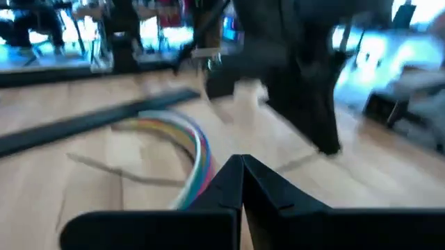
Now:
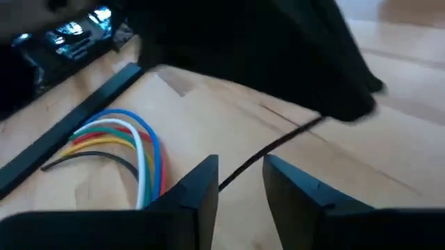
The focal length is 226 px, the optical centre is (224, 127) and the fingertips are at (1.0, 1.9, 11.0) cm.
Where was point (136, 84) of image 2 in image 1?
[188, 102]
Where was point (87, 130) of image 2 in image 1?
[152, 116]
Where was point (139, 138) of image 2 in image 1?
[198, 139]
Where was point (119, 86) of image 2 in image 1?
[176, 99]
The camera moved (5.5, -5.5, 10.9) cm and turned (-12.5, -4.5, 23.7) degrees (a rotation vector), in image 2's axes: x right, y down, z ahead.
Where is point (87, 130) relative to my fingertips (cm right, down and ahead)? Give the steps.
Same point in image 1: (152, 116)
Lens distortion: small
Corrected for the turn = (152, 116) rotated by (12.5, 4.5, -23.7) degrees = (161, 94)
Shift in x = 161 − 87 = 74 px
Pixels from centre = 161 − 224 = -63 px
Depth = (focal length × move right − pixels from centre × move ahead) ÷ shift = (226 × 5.5 − (-63) × 10.9) ÷ 74 = (1243 − (-686.7)) ÷ 74 = 1929.7 ÷ 74 = 26.1 cm
Right of the camera = (x − centre x) × depth ÷ focal length = (87 − 224) × 26.1 ÷ 226 = -15.8 cm
Down from the camera = (y − centre y) × depth ÷ focal length = (130 − 127) × 26.1 ÷ 226 = 0.3 cm
Offset = (right, down, depth) − fingertips = (-15.8, 0.3, 26.1) − (1.0, 1.9, 11.0) = (-16.8, -1.6, 15.1) cm
Is that point where the fingertips would close? no
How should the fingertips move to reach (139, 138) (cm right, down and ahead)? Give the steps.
Same point in image 1: (198, 139)
Lens distortion: small
Corrected for the turn = (198, 139) rotated by (12.5, 4.5, -23.7) degrees = (212, 97)
Shift in x = 212 − 139 = 73 px
Pixels from centre = 212 − 224 = -12 px
Depth = (focal length × move right − pixels from centre × move ahead) ÷ shift = (226 × 5.5 − (-12) × 10.9) ÷ 73 = (1243 − (-130.8)) ÷ 73 = 1373.8 ÷ 73 = 18.8 cm
Right of the camera = (x − centre x) × depth ÷ focal length = (139 − 224) × 18.8 ÷ 226 = -7.1 cm
Down from the camera = (y − centre y) × depth ÷ focal length = (138 − 127) × 18.8 ÷ 226 = 0.9 cm
Offset = (right, down, depth) − fingertips = (-7.1, 0.9, 18.8) − (1.0, 1.9, 11.0) = (-8.1, -1.0, 7.8) cm
Is that point where the fingertips would close? no
